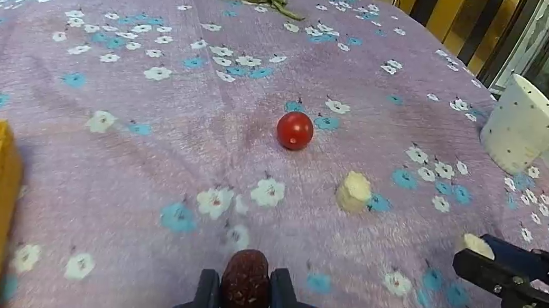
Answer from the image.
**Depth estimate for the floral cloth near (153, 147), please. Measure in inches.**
~9.2in

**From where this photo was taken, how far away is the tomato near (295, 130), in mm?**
~242mm

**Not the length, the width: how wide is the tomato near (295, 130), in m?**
~0.029m

